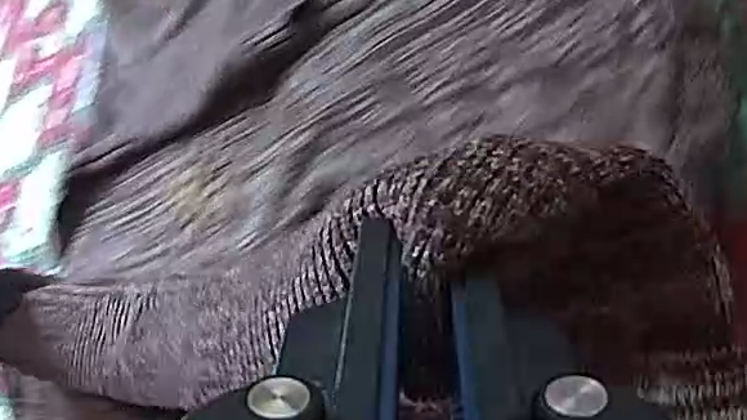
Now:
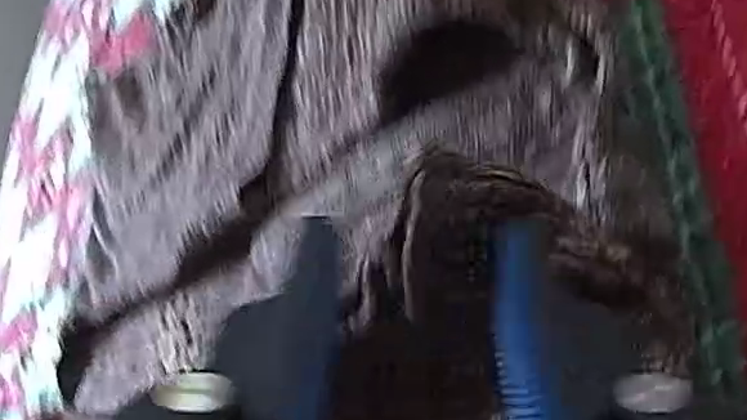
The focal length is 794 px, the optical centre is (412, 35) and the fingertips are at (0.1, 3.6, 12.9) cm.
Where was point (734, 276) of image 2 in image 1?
out of view
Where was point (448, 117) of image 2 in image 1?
out of view
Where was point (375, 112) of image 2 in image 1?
out of view
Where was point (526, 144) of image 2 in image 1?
out of view
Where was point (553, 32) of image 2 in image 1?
out of view
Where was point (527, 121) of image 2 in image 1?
out of view
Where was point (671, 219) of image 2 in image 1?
[715, 13]
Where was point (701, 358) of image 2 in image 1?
[740, 127]
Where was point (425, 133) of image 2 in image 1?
out of view
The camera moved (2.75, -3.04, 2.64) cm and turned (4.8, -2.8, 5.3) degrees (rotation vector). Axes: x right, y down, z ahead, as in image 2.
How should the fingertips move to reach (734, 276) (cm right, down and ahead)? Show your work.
Match in image 1: out of view, so can't triangulate
Depth ≈ 12.1 cm
Right of the camera ≈ 5.4 cm
Down from the camera ≈ 4.0 cm
From the fingertips = (right, down, depth) - fingertips = (5.4, 4.0, 12.1) - (0.1, 3.6, 12.9) = (5.3, 0.4, -0.8) cm
Would the fingertips close on that exact spot? no
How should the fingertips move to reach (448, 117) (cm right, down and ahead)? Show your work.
Match in image 1: out of view, so can't triangulate
Depth ≈ 18.9 cm
Right of the camera = (x - centre x) · depth / focal length = (448 - 412) · 18.9 / 794 = 0.9 cm
Down from the camera = (y - centre y) · depth / focal length = (117 - 35) · 18.9 / 794 = 2.0 cm
From the fingertips = (right, down, depth) - fingertips = (0.9, 2.0, 18.9) - (0.1, 3.6, 12.9) = (0.8, -1.6, 6.0) cm
Would the fingertips close on that exact spot? no
